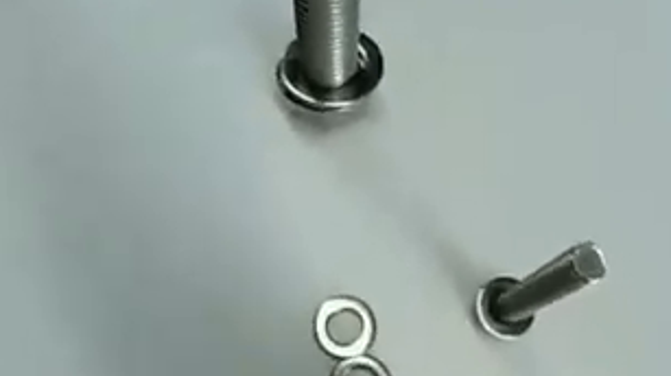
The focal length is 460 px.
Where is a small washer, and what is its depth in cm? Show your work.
Position in the image: (339, 307)
Edge pixels: (345, 296), (345, 357)
Apparent span = 357 - 296 = 61 px
Actual span ≈ 1.9 cm
Depth = focal length × actual span / apparent span = 460 × 1.9 / 61 = 14.3 cm
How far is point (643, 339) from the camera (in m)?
0.150
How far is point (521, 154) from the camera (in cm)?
16.7
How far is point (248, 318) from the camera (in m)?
0.144
